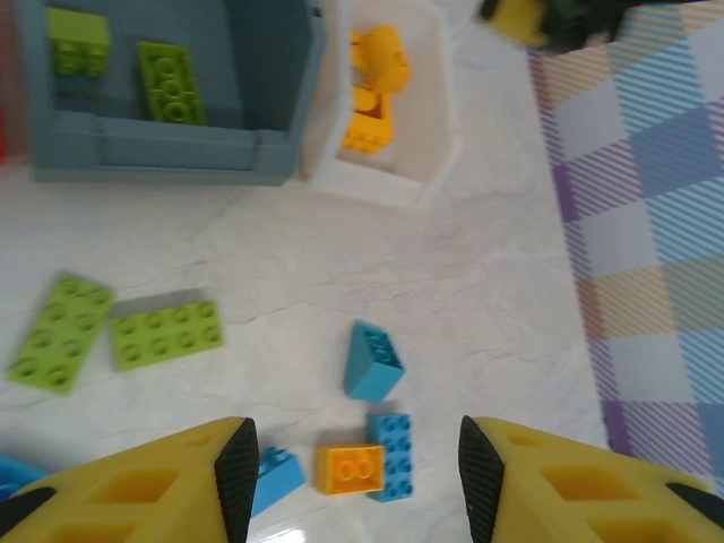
Q: is the robot's gripper to the right of the green brick @ (61,338)?
A. Yes B. No
A: A. Yes
Q: Based on this photo, does the end effector appear right of the blue brick @ (376,370)?
A. Yes B. No
A: B. No
Q: The green brick @ (61,338): which way does the grey bin @ (255,50) have to move to get there, right or left?
A. left B. right
A: A. left
Q: Tell me whether the grey bin @ (255,50) needs to go down or up in the image to reach the blue brick @ (376,370).
A. up B. down
A: B. down
Q: Ignoring left and right, is the green brick @ (61,338) up or down from the grey bin @ (255,50) in the picture?
A. down B. up
A: A. down
